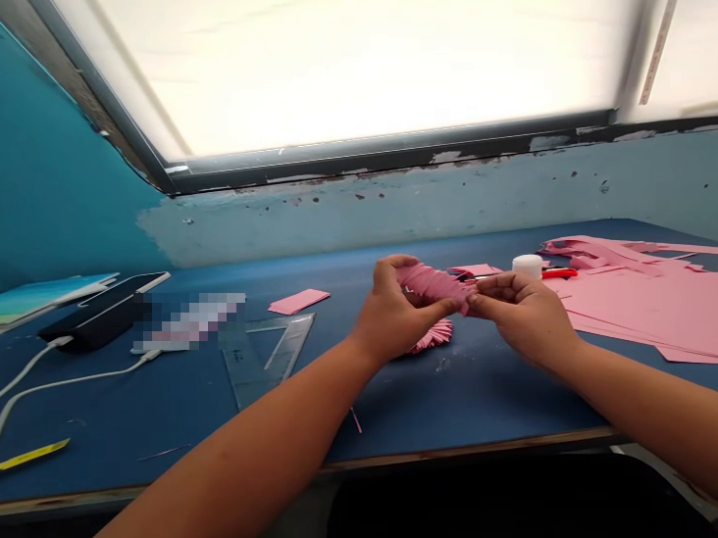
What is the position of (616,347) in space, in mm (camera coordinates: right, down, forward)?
(255, 102, 252)

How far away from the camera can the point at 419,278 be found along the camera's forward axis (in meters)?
0.283

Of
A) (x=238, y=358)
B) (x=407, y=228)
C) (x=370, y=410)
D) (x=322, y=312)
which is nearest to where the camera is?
(x=370, y=410)

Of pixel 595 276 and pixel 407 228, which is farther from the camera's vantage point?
pixel 407 228

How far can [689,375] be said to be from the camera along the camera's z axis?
0.648 feet

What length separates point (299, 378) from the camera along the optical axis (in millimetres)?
225

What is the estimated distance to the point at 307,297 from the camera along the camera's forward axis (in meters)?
0.523

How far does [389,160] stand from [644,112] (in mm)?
536

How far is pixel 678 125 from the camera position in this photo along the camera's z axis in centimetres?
57.6

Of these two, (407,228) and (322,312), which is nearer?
(322,312)

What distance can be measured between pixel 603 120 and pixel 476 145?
27.1 centimetres

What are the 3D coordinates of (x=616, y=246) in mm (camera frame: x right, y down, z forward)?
(429, -54, 449)

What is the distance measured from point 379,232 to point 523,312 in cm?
60.5

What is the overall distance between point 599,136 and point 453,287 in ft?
2.215

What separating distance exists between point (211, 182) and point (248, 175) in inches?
3.28

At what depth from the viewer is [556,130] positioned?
24.38 inches

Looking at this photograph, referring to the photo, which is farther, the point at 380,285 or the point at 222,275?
the point at 222,275

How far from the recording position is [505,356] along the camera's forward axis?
0.275m

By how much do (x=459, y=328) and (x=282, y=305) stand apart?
287 mm

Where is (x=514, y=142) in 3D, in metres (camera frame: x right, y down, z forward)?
(0.329, -0.355, 0.641)

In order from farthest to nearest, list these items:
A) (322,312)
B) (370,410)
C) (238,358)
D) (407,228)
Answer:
(407,228) > (322,312) > (238,358) > (370,410)

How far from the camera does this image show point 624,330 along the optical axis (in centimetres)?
26.8

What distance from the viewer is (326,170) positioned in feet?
2.402
